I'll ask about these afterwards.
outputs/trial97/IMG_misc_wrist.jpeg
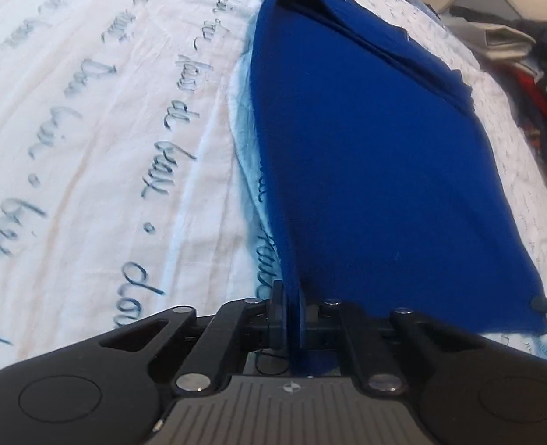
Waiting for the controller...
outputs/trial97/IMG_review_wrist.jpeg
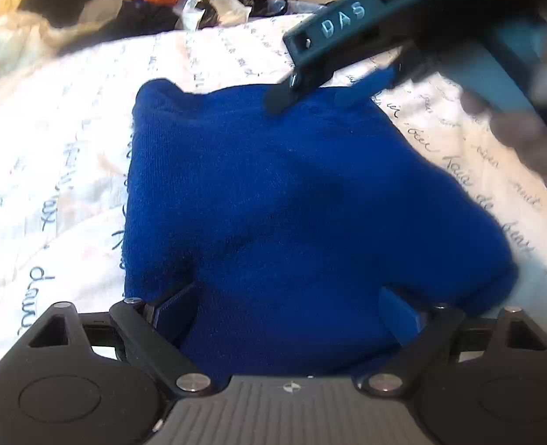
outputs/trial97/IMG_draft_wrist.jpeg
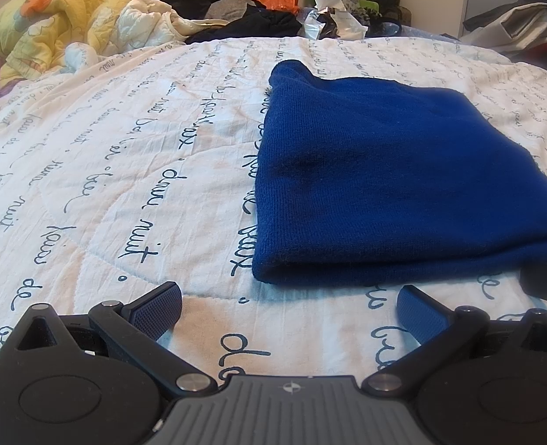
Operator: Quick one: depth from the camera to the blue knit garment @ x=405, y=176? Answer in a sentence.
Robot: It's roughly 18.4 centimeters from the lens.
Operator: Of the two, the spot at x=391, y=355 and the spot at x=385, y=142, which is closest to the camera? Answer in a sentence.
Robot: That's the spot at x=391, y=355.
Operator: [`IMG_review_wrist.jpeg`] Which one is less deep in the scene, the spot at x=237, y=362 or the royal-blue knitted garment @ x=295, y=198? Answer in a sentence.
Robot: It looks like the spot at x=237, y=362 is nearer.
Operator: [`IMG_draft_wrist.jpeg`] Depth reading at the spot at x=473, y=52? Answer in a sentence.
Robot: I'd estimate 68.2 centimeters.
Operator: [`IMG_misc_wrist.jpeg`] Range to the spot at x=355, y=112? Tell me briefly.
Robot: Roughly 26.4 centimeters from the viewpoint.
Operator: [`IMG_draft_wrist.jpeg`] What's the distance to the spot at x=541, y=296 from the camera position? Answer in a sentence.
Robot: I'd estimate 13.1 centimeters.
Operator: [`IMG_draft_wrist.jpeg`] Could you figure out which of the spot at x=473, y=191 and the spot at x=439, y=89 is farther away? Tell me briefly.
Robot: The spot at x=439, y=89, by depth.
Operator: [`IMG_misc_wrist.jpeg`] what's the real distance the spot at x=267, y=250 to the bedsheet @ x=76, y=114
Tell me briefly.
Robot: Straight line: 12.0 centimeters.
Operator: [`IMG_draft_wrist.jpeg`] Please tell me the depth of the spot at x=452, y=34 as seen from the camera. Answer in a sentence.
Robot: It's 201.0 centimeters away.
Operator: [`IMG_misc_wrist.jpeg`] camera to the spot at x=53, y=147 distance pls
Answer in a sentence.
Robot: It's roughly 12.6 centimeters from the lens.
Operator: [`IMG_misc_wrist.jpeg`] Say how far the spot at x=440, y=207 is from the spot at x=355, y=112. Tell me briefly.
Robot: Roughly 11.3 centimeters.
